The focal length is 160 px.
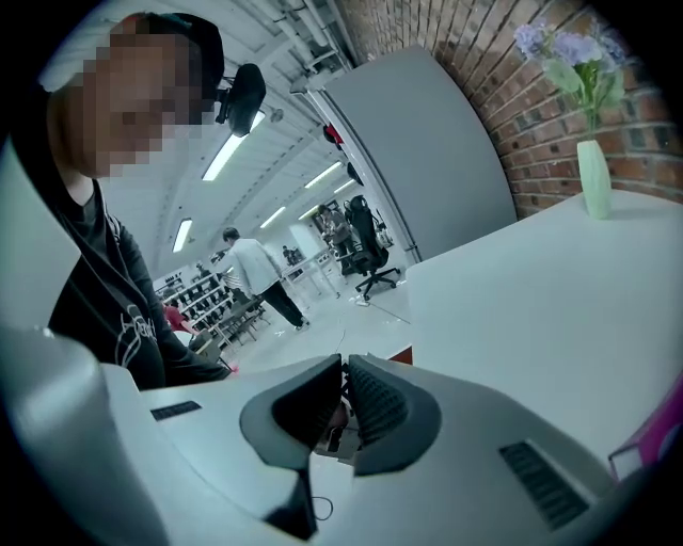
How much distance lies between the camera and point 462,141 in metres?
0.447

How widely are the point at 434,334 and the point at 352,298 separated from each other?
224.7 cm

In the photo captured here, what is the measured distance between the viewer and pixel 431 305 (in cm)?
22.2

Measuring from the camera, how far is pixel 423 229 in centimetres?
64.1

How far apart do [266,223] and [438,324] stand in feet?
14.782

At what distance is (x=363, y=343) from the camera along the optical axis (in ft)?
4.695

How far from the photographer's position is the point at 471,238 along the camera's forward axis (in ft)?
1.926

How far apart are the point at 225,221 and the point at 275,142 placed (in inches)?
105.69

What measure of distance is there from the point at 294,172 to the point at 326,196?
1.049 metres

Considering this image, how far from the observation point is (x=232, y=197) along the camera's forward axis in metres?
3.202

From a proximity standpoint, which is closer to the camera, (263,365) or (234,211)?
(263,365)

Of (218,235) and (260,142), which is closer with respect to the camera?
(260,142)

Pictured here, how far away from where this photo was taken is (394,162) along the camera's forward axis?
565mm

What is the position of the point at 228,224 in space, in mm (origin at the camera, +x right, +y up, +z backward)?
(-3180, 1358, -3879)

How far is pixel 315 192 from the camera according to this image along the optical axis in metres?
3.905

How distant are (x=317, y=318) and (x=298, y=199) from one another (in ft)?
10.166

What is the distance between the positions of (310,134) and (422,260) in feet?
11.231

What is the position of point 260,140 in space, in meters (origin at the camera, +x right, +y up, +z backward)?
(-1.412, 2.303, -2.149)

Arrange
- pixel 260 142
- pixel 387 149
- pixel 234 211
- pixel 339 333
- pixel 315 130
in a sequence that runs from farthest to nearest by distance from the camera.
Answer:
pixel 234 211 → pixel 315 130 → pixel 260 142 → pixel 339 333 → pixel 387 149

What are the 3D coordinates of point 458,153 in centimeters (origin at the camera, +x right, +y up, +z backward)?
(46.4, 48.1, -47.3)

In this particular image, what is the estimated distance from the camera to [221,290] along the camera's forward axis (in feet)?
13.608

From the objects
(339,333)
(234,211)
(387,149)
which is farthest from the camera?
(234,211)

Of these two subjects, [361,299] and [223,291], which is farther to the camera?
[223,291]
